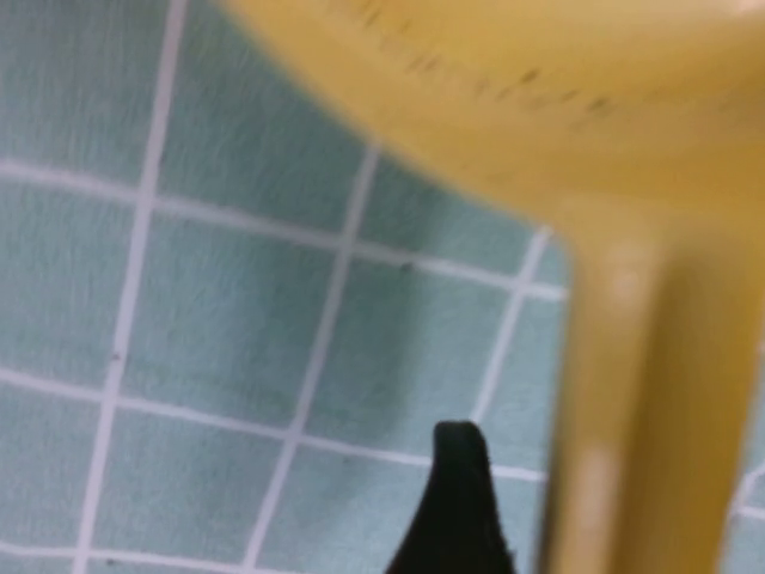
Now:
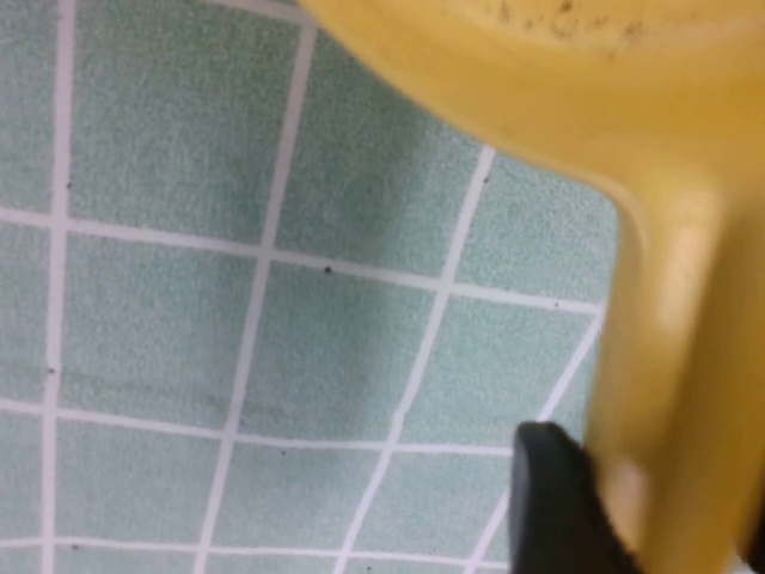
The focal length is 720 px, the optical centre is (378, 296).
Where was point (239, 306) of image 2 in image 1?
[314, 299]
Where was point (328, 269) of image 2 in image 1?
[408, 265]
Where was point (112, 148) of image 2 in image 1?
[207, 126]
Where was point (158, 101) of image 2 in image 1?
[257, 79]
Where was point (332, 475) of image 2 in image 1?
[392, 490]
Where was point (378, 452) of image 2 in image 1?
hidden
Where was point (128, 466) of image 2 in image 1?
[185, 466]
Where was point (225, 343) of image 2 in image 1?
[296, 338]
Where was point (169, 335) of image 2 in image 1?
[241, 326]
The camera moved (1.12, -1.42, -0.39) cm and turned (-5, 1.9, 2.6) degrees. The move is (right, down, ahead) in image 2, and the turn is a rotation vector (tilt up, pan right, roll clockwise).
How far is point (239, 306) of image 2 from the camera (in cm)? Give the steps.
In image 1: (314, 299)
Lens distortion: small
Corrected for the turn = (314, 299) rotated by (5, -1.9, -2.6) degrees = (288, 239)
Disparity in y = 239 - 306 = -67 px
Pixels from centre = 239 - 296 = -57 px
Depth = (focal length × move down - pixels from centre × move ahead) / disparity = (720 × (-1.42) - (-57) × (-0.39)) / (-67) = (-1022.4 - 22.23) / (-67) = -1044.63 / (-67) = 15.6 cm
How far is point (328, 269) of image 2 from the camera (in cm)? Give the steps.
In image 1: (408, 265)
Lens distortion: small
Corrected for the turn = (408, 265) rotated by (5, -1.9, -2.6) degrees = (381, 201)
Disparity in y = 201 - 269 = -68 px
Pixels from centre = 201 - 296 = -95 px
Depth = (focal length × move down - pixels from centre × move ahead) / disparity = (720 × (-1.42) - (-95) × (-0.39)) / (-68) = (-1022.4 - 37.05) / (-68) = -1059.45 / (-68) = 15.6 cm
